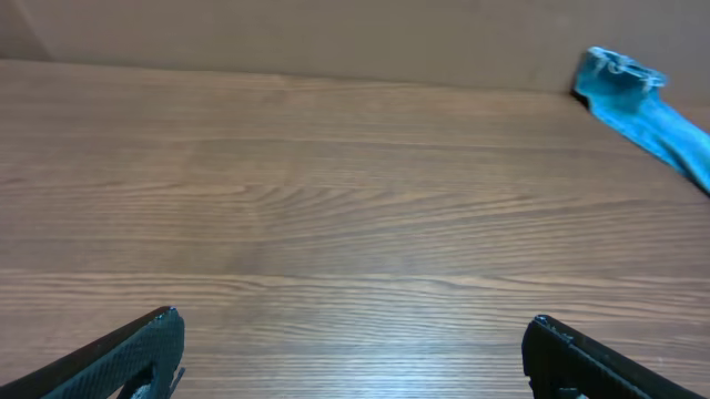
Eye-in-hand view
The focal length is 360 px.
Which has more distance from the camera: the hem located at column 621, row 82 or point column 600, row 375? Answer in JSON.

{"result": "hem located at column 621, row 82"}

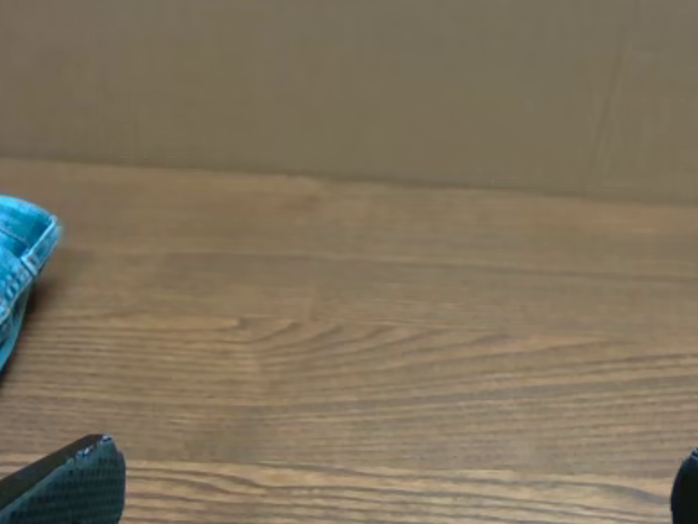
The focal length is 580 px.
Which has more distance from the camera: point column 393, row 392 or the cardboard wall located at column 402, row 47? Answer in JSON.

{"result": "cardboard wall located at column 402, row 47"}

